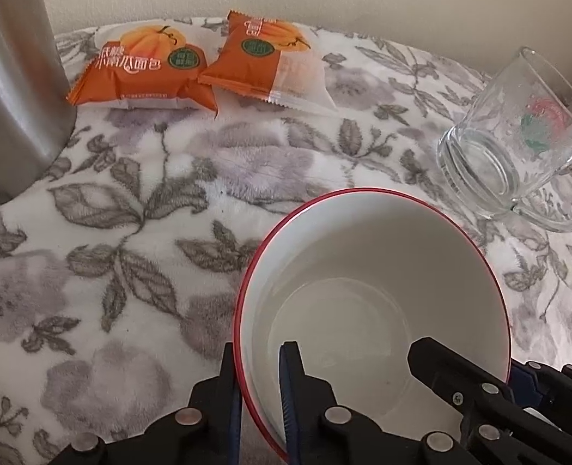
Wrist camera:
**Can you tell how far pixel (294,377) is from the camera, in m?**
0.093 m

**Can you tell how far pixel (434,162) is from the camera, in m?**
0.235 m

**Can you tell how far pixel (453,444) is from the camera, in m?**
0.062 m

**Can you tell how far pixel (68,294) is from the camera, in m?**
0.141 m

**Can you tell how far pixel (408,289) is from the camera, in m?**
0.160 m

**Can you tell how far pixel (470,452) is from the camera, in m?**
0.065 m

